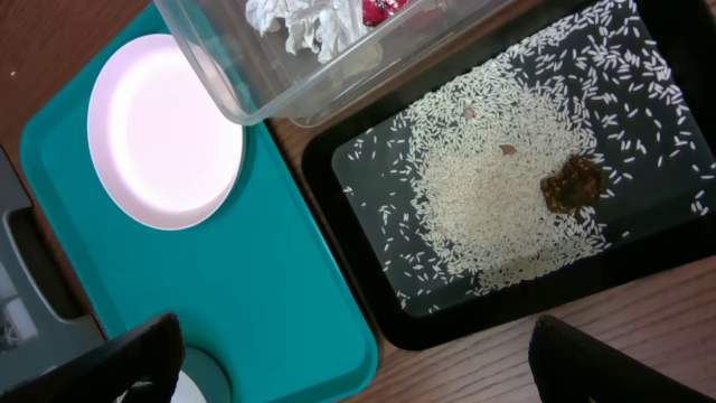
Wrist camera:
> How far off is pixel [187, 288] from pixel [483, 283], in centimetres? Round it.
30cm
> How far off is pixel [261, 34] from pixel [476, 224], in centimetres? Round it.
23cm
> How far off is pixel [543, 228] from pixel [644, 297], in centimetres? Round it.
9cm
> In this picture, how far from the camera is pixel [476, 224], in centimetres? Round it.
29cm
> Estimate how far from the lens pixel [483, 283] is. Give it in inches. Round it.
12in
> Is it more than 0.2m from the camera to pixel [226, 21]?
yes
